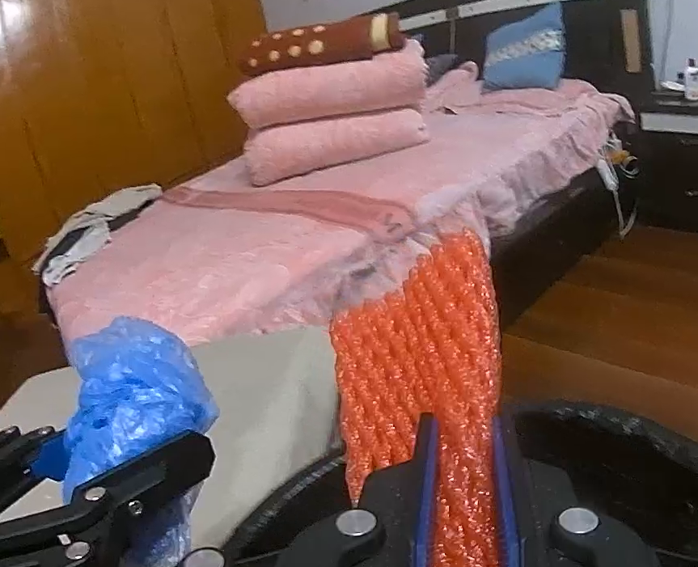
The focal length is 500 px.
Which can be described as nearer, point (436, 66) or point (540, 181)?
point (540, 181)

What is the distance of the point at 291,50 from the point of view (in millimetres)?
1409

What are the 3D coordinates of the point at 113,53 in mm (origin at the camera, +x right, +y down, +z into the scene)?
(-1679, -1517, 2854)

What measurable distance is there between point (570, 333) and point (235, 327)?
0.837 metres

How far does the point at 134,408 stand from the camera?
0.158 metres

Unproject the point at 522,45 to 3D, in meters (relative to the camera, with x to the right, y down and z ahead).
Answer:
(0.646, -0.961, 1.734)

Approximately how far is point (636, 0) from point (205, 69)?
9.424 feet

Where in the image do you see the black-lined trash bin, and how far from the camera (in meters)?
(691, 468), 0.220 meters

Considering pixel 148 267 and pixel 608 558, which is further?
pixel 148 267

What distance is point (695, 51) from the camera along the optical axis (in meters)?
1.391

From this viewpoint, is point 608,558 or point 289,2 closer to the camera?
point 608,558

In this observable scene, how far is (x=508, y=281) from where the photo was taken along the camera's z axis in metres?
1.241

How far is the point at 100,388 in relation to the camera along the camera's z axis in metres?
0.163

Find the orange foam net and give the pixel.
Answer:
[424,363]

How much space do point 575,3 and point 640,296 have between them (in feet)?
4.135

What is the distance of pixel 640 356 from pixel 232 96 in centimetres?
140.0

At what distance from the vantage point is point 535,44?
168.1 centimetres

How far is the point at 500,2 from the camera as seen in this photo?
1923mm

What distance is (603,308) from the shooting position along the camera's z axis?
1227 millimetres
